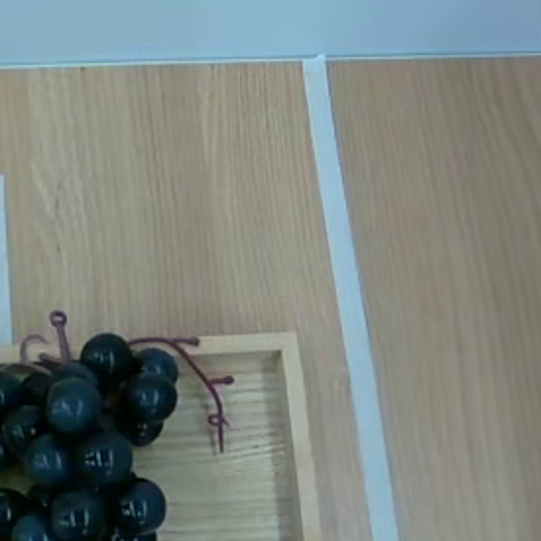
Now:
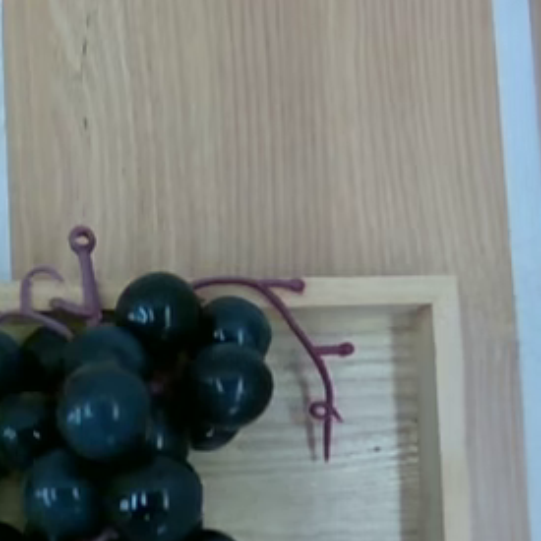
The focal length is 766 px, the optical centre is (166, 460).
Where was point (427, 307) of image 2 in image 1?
[279, 353]
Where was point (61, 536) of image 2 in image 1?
[50, 486]
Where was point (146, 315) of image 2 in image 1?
[98, 357]
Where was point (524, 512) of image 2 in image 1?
[361, 488]
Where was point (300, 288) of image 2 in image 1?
[196, 343]
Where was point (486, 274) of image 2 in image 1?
[325, 334]
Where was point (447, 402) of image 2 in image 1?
[295, 410]
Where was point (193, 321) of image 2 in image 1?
[128, 362]
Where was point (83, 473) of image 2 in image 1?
[62, 445]
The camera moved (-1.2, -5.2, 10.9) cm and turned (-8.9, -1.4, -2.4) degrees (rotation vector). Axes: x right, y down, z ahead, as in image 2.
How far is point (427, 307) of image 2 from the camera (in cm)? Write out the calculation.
Same point in image 1: (279, 353)
Lens distortion: small
With the camera's turn undone = (279, 353) rotated by (8.9, 1.4, 2.4) degrees = (310, 233)
Parallax in x = 310 - 427 = -117 px
Pixels from centre = 310 - 166 = 144 px
Depth = (focal length * move right - pixels from centre * move ahead) / parallax = (766 * (-1.2) - 144 * 10.9) / (-117) = (-919.2 - 1569.6) / (-117) = -2488.8 / (-117) = 21.3 cm
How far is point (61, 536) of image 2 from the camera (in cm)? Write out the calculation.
Same point in image 1: (50, 486)
Lens distortion: small
With the camera's turn undone = (50, 486) rotated by (8.9, 1.4, 2.4) degrees = (70, 362)
Parallax in y = 362 - 536 = -174 px
Pixels from centre = 362 - 460 = -98 px
Depth = (focal length * move down - pixels from centre * move ahead) / parallax = (766 * (-5.2) - (-98) * 10.9) / (-174) = (-3983.2 - (-1068.2)) / (-174) = -2915 / (-174) = 16.8 cm
